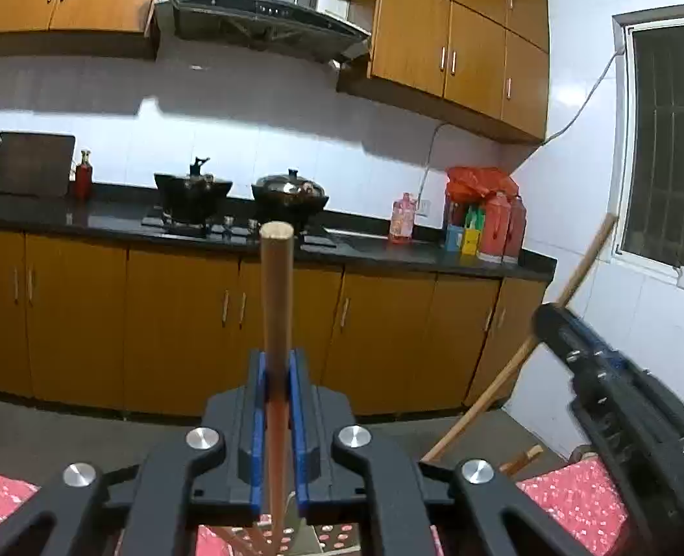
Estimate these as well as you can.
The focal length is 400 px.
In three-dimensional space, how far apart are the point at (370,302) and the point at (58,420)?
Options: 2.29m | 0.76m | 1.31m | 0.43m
1.31m
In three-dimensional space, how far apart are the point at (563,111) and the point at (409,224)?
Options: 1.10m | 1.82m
1.10m
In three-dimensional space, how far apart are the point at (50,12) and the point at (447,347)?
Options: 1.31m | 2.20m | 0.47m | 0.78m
2.20m
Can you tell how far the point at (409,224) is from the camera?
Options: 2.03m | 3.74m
2.03m
